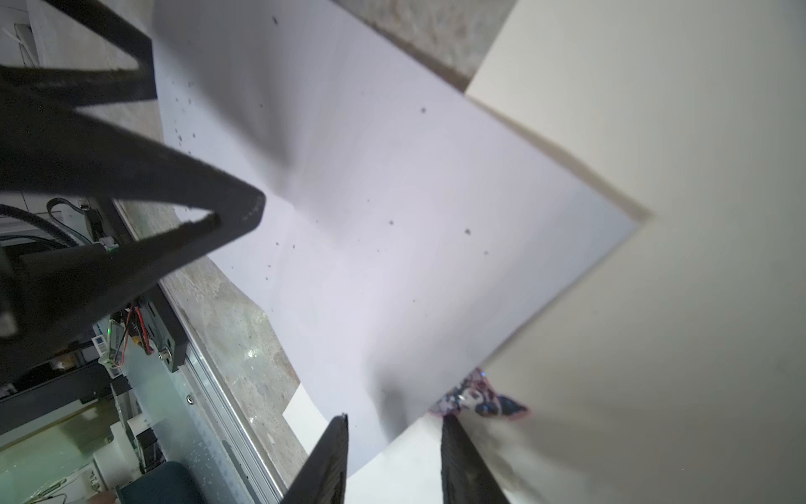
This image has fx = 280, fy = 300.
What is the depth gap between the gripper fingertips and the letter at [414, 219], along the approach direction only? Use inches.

0.5 in

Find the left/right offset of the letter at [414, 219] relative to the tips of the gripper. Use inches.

0.3 in right

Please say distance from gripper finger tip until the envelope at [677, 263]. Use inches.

3.4 in

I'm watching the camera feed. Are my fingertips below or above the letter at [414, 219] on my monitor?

below

